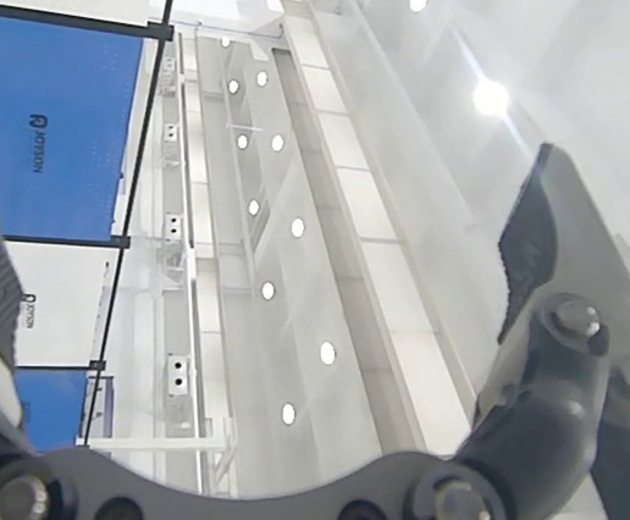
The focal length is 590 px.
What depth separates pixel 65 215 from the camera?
3.10m

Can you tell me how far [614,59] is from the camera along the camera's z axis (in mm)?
4610

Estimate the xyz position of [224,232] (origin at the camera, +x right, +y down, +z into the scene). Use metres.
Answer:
(-1.220, -0.363, 8.061)

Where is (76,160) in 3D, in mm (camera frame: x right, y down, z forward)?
(-1204, -482, 2832)

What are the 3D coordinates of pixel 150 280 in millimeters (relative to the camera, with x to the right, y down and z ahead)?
(-2030, 268, 7367)

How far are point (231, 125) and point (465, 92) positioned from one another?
3.66 metres

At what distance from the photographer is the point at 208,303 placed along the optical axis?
7.61 metres

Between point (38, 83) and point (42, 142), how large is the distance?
0.34 meters

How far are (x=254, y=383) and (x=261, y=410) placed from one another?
31.3cm

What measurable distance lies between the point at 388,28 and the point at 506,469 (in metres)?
7.11

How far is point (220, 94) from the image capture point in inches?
334.04

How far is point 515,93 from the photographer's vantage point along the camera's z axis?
211.23 inches

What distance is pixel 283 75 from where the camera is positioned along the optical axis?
7.93m

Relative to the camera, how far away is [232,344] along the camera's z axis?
24.878 feet

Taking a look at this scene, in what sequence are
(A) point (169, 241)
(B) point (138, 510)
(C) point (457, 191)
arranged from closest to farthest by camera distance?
(B) point (138, 510)
(C) point (457, 191)
(A) point (169, 241)

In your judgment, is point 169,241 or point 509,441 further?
point 169,241

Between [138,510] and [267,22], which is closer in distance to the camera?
[138,510]

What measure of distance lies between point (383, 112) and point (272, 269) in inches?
95.70

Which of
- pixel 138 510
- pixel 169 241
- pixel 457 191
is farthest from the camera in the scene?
pixel 169 241

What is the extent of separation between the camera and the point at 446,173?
6.08 meters

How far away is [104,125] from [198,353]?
482.4cm

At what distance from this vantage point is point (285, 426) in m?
7.29
